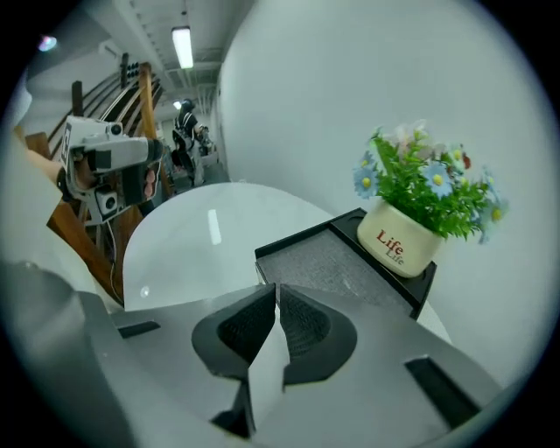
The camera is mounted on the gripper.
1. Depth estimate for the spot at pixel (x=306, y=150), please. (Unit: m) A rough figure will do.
Estimated at 0.43 m.
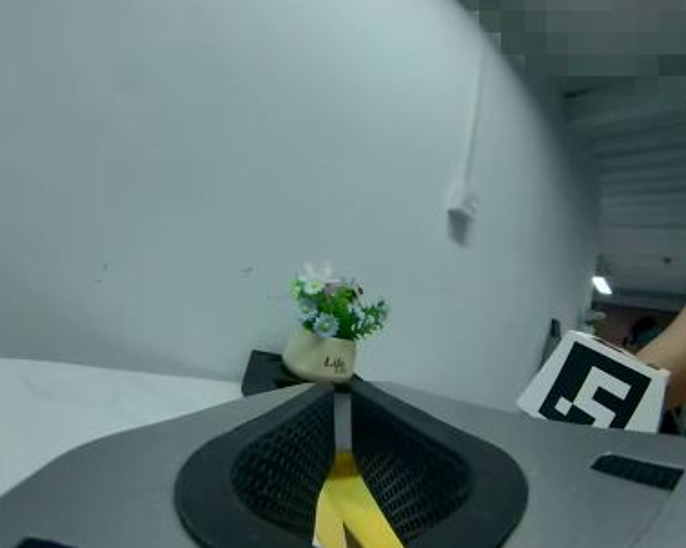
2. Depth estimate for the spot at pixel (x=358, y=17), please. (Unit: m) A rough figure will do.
Estimated at 0.54 m.
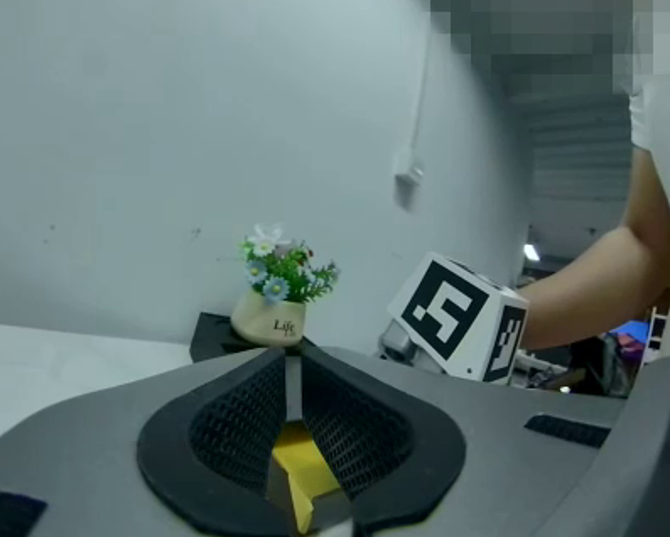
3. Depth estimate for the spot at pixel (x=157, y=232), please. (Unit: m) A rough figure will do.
Estimated at 0.36 m.
